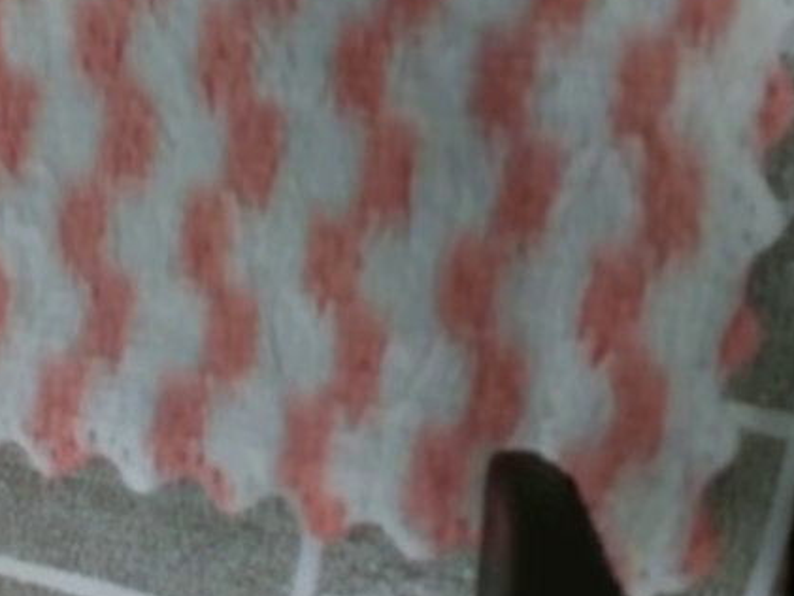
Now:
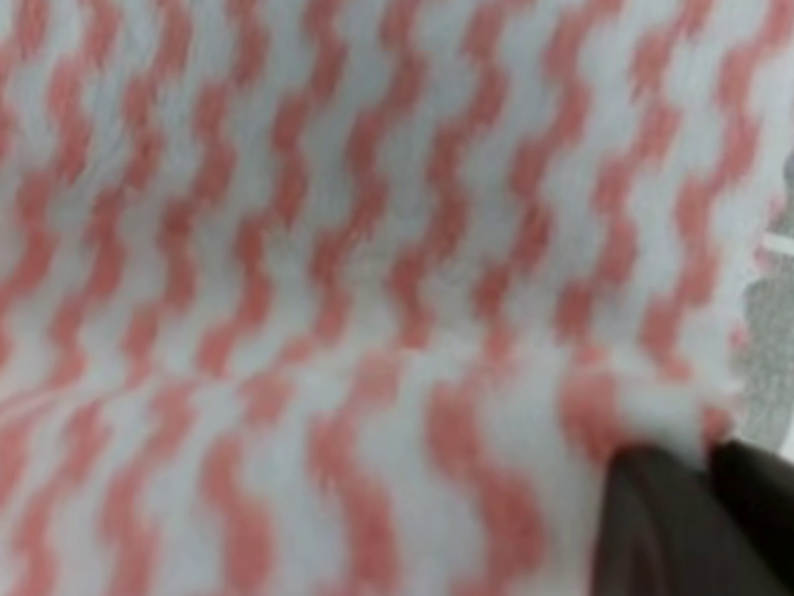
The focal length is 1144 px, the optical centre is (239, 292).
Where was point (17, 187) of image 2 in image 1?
out of view
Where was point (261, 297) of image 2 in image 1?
out of view
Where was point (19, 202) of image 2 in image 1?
out of view
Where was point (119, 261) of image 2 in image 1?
out of view
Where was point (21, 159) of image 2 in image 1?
out of view
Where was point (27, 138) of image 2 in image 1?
out of view
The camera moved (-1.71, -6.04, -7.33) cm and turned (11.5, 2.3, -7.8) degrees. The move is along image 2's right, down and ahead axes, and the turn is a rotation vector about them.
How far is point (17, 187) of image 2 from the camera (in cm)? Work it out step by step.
Same point in image 1: out of view, so can't triangulate
Depth ≈ 18.1 cm
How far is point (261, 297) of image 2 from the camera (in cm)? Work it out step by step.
Same point in image 1: out of view, so can't triangulate
Depth ≈ 17.2 cm
